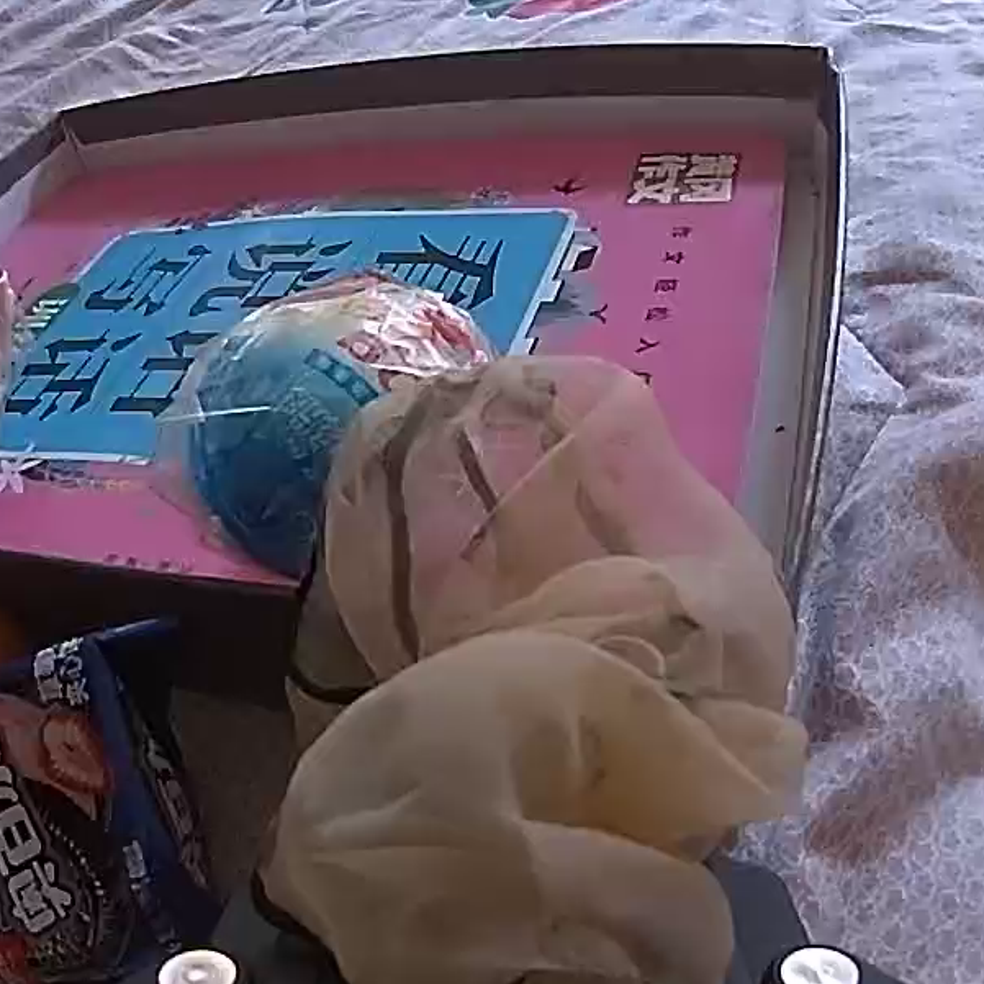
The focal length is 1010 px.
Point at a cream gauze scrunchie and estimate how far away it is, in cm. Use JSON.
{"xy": [572, 632], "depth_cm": 9.3}
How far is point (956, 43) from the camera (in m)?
0.339
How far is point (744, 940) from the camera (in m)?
0.084
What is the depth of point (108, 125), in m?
0.365
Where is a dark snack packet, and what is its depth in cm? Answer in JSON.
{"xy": [53, 847], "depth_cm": 14.0}
